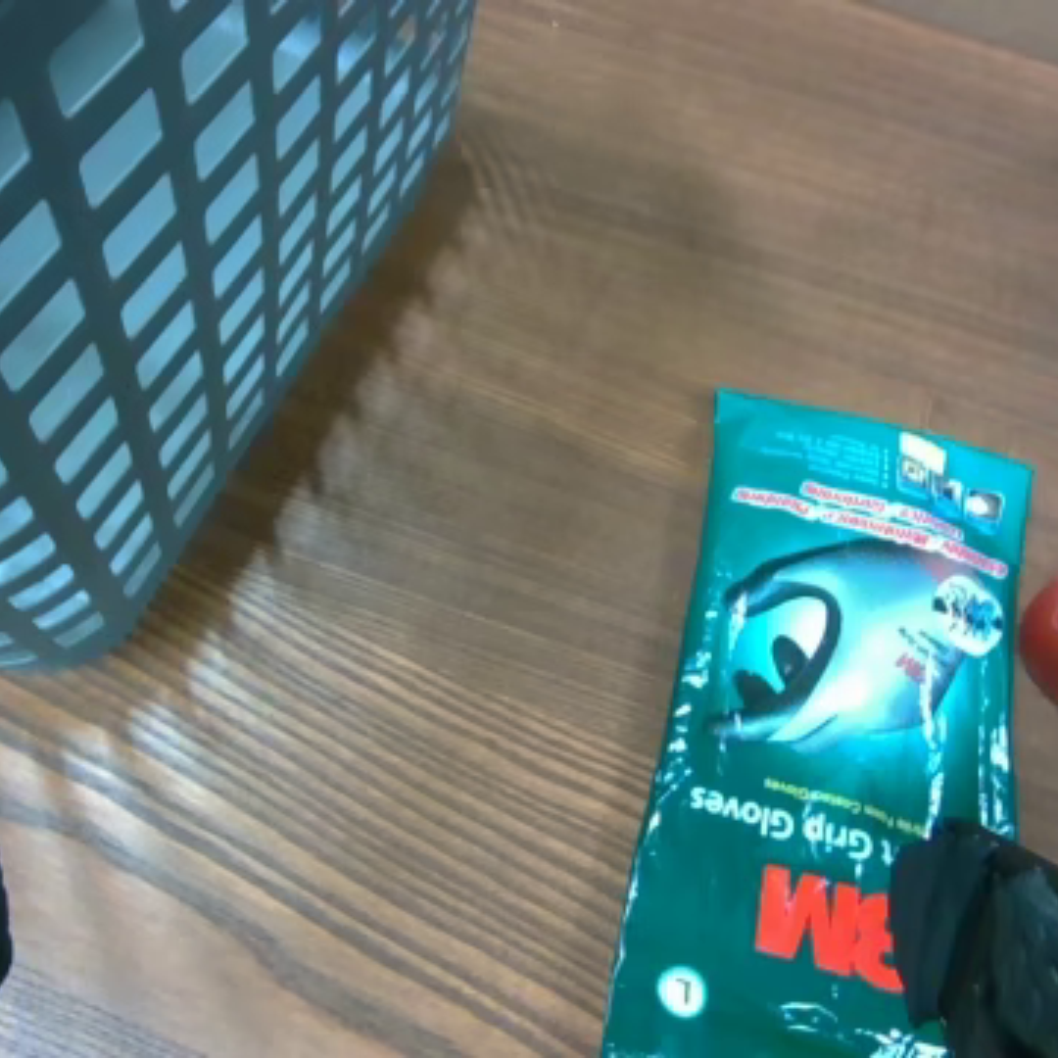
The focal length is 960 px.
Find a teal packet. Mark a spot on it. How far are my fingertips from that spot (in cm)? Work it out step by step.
Where the fingertips would meet: at (453, 868), depth ~ 9.5 cm
Teal packet: at (836, 733), depth ~ 35.5 cm
Forward = object depth - fingertip depth = 35.5 - 9.5 = 26.0 cm
Right of the fingertips ~ 14.0 cm
Down from the fingertips ~ 4.2 cm
Straight-line distance = sqrt(forward**2 + right**2 + down**2) = sqrt(26.0**2 + 14.0**2 + 4.2**2) = 29.8 cm
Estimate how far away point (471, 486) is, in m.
0.413
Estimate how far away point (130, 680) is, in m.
0.365
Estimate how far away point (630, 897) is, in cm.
33.1
